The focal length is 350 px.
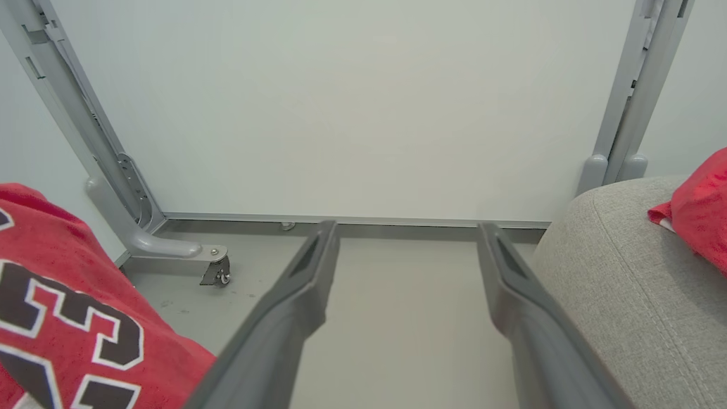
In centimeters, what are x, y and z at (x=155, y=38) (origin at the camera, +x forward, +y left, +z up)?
(61.1, 35.8, 28.6)

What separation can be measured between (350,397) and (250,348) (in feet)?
1.760

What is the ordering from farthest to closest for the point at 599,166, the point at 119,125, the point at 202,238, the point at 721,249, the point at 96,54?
the point at 202,238 → the point at 119,125 → the point at 96,54 → the point at 599,166 → the point at 721,249

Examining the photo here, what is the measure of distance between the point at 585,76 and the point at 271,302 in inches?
24.33

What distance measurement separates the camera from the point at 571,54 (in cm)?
50.3

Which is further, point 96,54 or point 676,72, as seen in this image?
point 96,54

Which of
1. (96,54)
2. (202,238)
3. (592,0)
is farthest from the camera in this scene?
(202,238)

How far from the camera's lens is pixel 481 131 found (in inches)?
23.67

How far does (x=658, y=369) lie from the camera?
0.688 ft

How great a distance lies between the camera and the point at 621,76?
1.659 feet

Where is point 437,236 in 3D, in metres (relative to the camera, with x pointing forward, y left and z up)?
(0.802, -0.174, -0.077)

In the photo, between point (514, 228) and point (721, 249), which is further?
point (514, 228)

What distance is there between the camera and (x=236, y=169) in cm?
74.8

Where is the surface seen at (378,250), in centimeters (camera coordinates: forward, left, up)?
(78.6, -3.4, -10.6)

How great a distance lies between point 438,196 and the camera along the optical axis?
2.286 ft

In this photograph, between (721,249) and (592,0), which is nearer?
(721,249)

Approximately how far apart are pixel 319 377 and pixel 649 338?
0.474 m

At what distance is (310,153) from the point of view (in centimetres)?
69.3

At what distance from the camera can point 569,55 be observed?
50.5 cm

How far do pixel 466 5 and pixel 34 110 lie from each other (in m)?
0.694

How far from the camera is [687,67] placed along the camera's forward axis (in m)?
0.476

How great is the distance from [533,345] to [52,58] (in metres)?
0.826

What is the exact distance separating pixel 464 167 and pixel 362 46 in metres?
0.284
